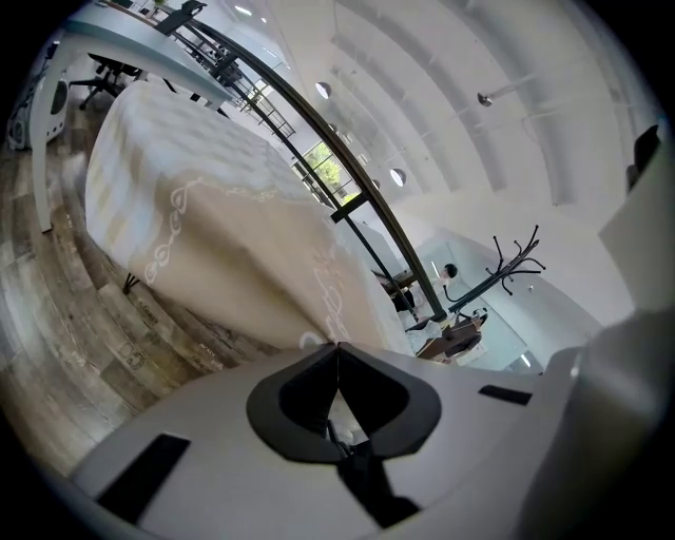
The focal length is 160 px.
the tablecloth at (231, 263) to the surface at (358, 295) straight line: 0.288 m
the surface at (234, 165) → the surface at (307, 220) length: 0.199 m
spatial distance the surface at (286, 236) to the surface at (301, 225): 0.092 m
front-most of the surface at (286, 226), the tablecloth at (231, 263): the tablecloth at (231, 263)
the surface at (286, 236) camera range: 0.235 m
